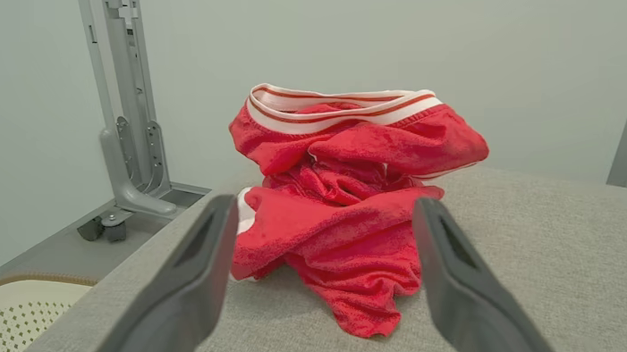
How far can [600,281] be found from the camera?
320 millimetres

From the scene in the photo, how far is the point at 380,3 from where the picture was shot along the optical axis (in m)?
0.78

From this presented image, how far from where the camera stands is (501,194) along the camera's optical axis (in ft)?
1.47

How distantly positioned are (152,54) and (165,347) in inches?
40.25

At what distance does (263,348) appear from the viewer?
0.909 feet

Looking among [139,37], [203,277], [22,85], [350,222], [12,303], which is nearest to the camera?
[203,277]

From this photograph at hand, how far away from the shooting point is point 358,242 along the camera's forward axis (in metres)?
0.30

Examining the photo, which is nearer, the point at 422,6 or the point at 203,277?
the point at 203,277

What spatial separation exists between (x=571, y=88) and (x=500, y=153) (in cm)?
15.6

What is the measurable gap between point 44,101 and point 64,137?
85 millimetres

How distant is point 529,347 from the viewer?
0.07m

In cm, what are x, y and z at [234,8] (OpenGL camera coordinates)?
(-15.5, 33.4, -87.2)

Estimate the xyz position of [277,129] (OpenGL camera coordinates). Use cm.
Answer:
(-3.0, 4.0, -37.5)

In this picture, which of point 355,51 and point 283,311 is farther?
point 355,51

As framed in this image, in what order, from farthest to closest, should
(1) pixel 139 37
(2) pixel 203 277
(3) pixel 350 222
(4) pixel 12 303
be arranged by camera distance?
(1) pixel 139 37 > (4) pixel 12 303 > (3) pixel 350 222 > (2) pixel 203 277

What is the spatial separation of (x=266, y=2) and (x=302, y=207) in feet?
2.18

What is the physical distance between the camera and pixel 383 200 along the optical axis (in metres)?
0.30

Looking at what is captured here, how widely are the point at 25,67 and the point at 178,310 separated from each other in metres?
0.89

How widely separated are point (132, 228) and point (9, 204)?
0.29 metres

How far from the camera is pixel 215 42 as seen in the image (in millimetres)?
918

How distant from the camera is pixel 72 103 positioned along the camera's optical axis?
876 mm

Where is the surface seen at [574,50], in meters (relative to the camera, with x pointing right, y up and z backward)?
(0.422, 0.203, -0.702)

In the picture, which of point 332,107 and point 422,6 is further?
point 422,6
